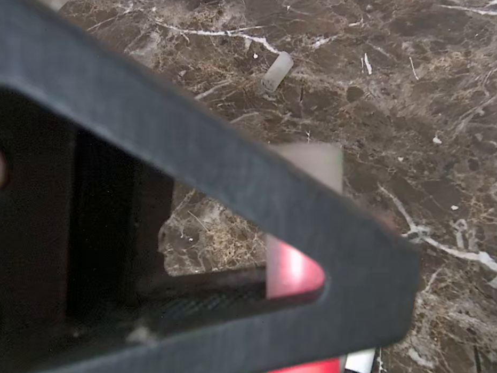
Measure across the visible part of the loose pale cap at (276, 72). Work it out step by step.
True span ≈ 4.1 cm
Edges: (264, 90), (289, 54)
Apparent span = √((289 - 264)² + (90 - 54)²) = 44 px
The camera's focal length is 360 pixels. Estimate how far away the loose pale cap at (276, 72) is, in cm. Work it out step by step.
Distance = focal length × true span / apparent span = 360 × 4.1 / 44 = 33.5 cm
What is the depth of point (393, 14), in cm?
35.2
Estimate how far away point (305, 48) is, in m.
0.360
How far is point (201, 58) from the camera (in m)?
0.391
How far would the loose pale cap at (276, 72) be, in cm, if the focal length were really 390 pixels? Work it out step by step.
Distance = focal length × true span / apparent span = 390 × 4.1 / 44 = 36.3 cm
